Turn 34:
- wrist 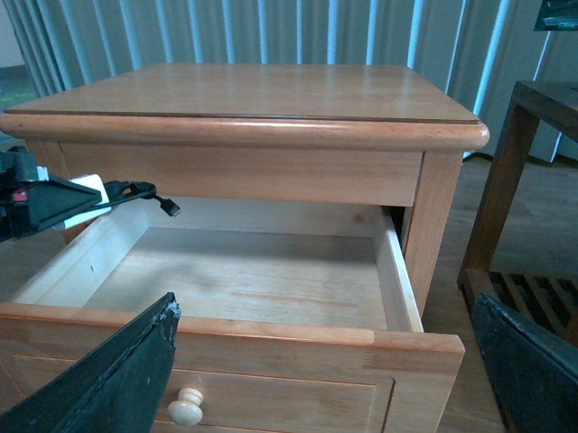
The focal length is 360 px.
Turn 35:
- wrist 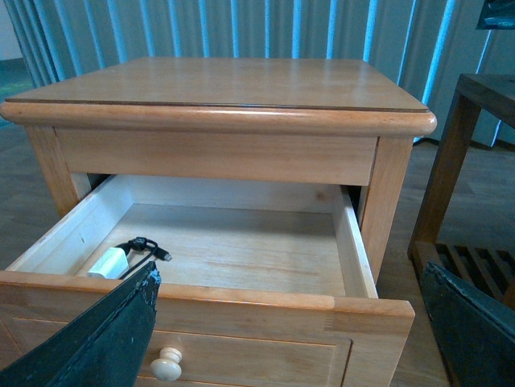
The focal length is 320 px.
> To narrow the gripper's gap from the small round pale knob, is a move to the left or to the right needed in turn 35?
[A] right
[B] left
[B] left
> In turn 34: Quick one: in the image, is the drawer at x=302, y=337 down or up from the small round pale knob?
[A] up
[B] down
[A] up
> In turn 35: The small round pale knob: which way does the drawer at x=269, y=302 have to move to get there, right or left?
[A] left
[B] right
[A] left
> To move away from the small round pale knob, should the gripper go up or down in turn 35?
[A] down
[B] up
[B] up
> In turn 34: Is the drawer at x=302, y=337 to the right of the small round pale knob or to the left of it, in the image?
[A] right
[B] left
[A] right
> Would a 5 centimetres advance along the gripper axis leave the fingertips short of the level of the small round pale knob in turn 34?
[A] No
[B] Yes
[B] Yes
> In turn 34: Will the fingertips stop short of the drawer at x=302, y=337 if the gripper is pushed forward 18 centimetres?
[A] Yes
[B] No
[B] No
